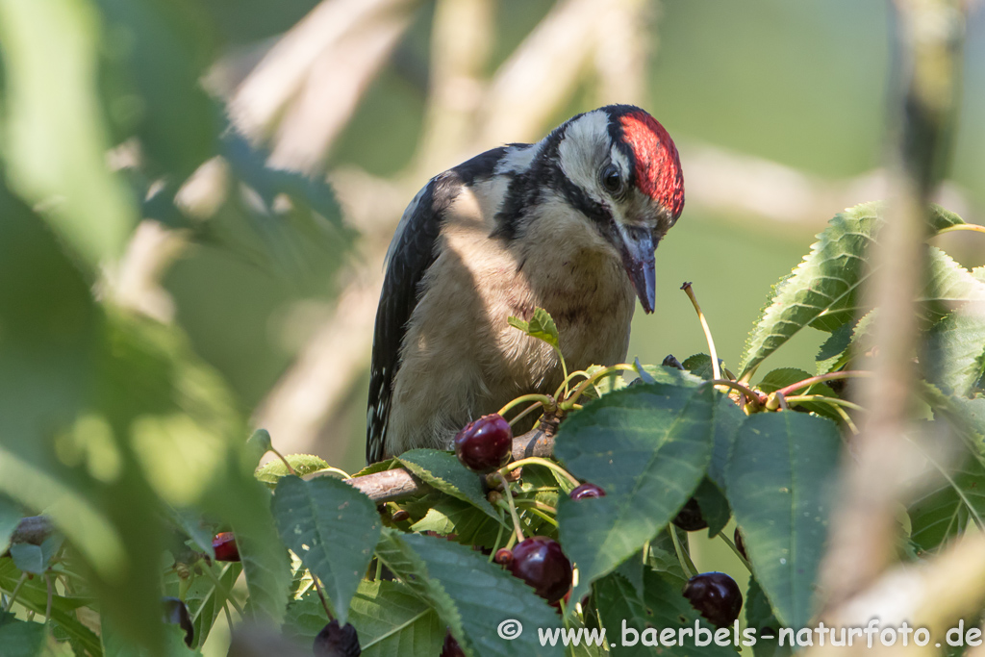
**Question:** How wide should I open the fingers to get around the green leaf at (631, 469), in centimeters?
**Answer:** roughly 3.6 cm

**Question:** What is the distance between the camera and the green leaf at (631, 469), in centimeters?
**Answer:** roughly 33.4 cm

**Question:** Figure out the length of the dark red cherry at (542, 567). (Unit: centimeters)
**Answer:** roughly 1.8 cm

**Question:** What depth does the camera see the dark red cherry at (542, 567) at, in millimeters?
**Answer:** roughly 364 mm

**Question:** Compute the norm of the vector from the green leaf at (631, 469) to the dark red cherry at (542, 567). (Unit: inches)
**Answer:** roughly 1.9 in

